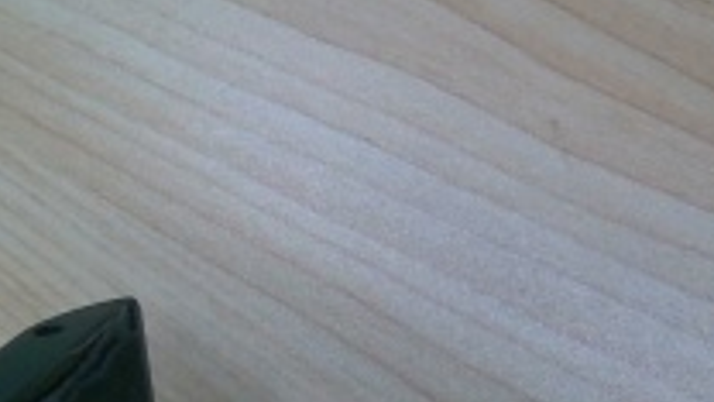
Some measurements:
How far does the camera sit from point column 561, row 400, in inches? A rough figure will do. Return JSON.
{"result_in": 4}
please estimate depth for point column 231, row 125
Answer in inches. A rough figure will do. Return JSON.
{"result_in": 5}
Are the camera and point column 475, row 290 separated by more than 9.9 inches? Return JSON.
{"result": false}
